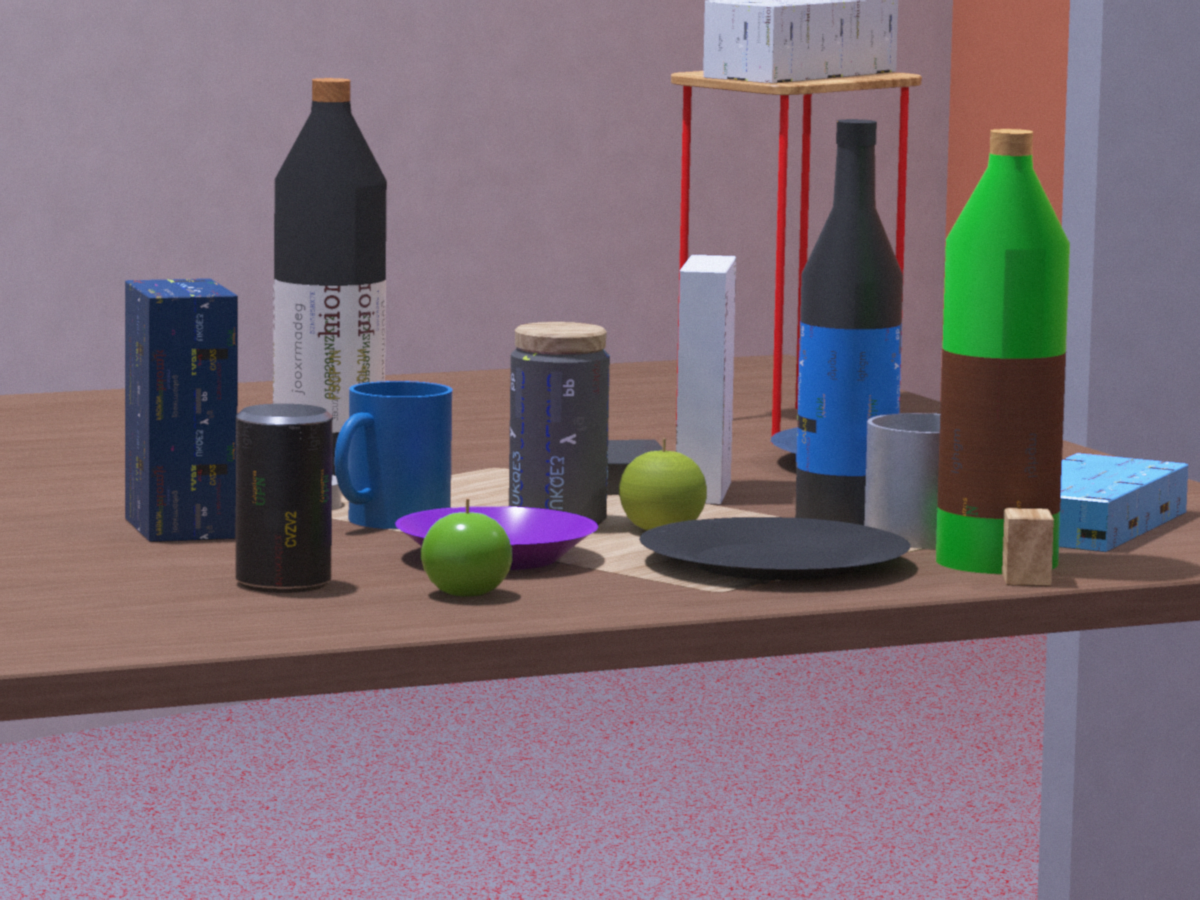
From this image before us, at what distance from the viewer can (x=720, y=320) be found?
10.819 feet

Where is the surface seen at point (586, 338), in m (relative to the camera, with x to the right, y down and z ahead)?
(-0.010, -0.082, 3.182)

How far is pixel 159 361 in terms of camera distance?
3.12 m

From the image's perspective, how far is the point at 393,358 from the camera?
22.364ft

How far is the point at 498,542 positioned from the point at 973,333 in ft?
1.24

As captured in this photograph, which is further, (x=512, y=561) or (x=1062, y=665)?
(x=1062, y=665)

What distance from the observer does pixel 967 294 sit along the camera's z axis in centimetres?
305.6

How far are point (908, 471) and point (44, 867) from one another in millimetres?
2828

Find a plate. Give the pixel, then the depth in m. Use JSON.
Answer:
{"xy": [774, 546], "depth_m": 3.141}

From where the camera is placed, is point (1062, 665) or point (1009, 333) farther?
point (1062, 665)

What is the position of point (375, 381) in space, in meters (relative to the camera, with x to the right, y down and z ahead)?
(-0.176, -0.054, 3.395)

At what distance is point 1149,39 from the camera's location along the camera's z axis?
4863 millimetres

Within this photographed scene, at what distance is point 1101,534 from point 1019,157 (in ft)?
0.97

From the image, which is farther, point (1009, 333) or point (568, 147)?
point (568, 147)

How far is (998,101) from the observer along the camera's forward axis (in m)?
7.47

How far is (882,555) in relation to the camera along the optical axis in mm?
3071

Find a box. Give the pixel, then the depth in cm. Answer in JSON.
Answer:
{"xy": [707, 368], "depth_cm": 330.5}

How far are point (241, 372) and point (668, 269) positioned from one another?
0.88m

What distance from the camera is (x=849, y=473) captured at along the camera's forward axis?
322.8 cm
